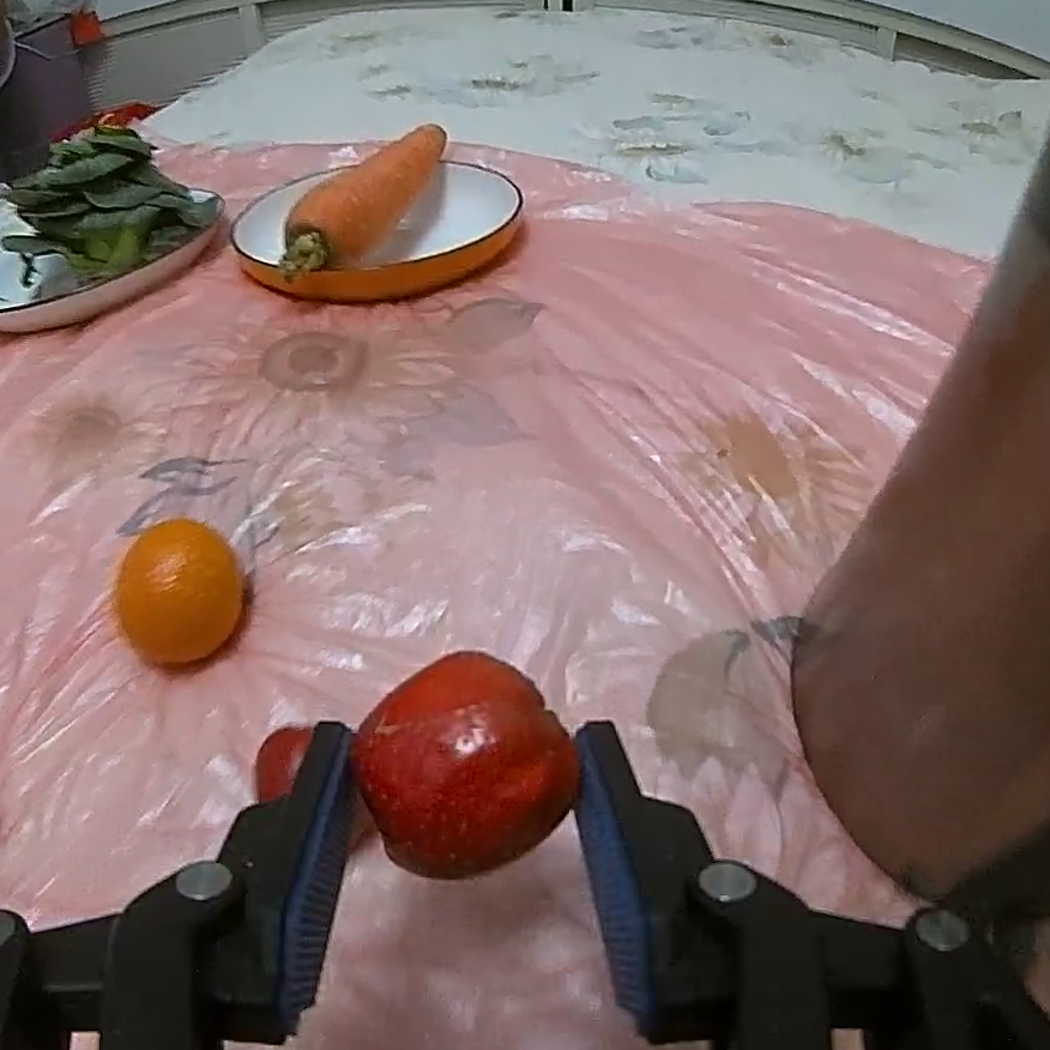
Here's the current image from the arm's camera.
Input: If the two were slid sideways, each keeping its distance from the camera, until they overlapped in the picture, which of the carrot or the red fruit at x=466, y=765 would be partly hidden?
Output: the carrot
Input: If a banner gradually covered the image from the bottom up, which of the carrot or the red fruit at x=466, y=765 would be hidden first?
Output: the red fruit
